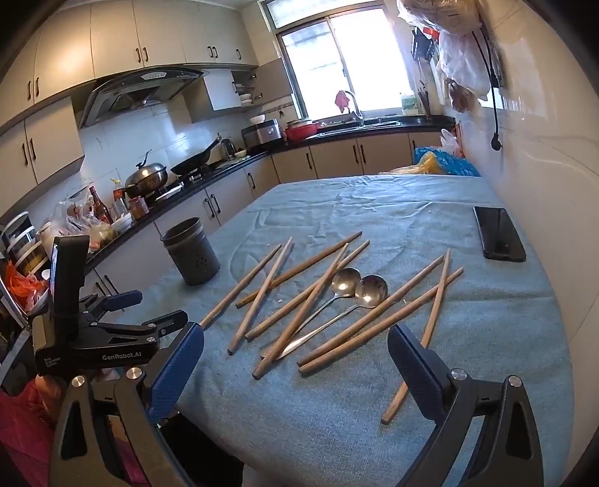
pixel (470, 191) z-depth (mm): 404
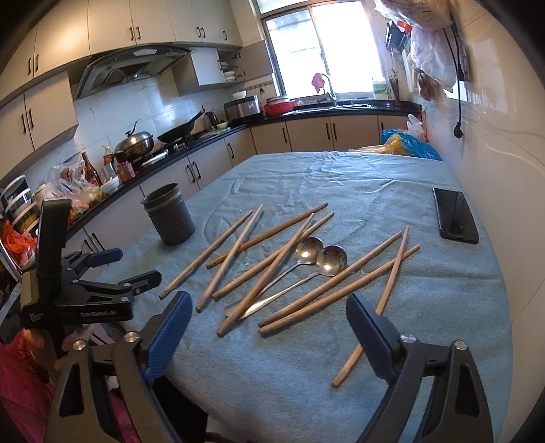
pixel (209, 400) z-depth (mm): 142
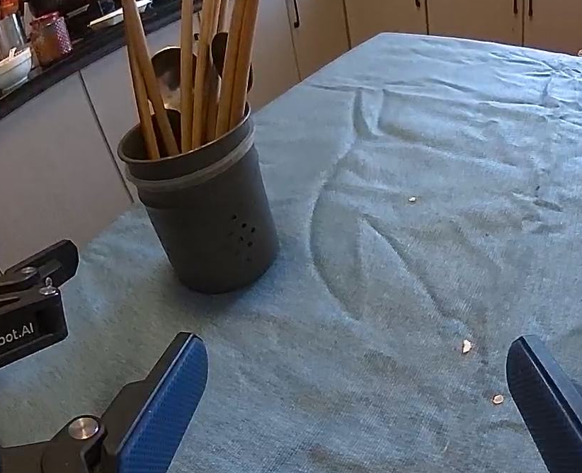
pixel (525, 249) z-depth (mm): 245
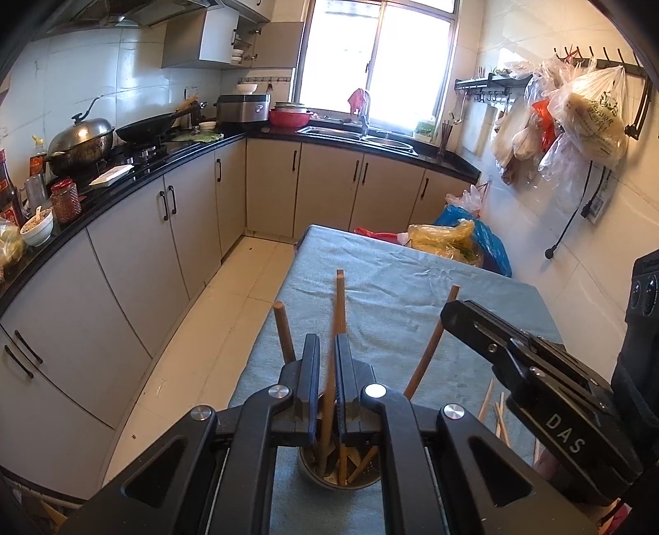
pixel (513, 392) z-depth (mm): 73
